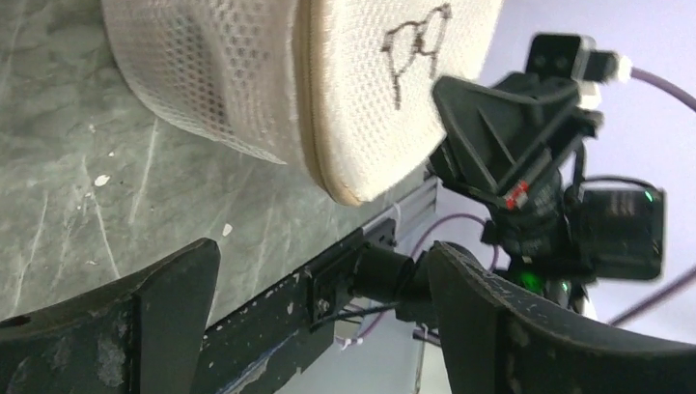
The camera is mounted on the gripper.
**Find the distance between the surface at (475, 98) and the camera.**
0.244 m

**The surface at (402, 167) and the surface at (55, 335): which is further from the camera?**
the surface at (402, 167)

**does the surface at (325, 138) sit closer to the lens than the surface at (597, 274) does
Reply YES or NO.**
YES

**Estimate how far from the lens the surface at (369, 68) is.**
0.168 m

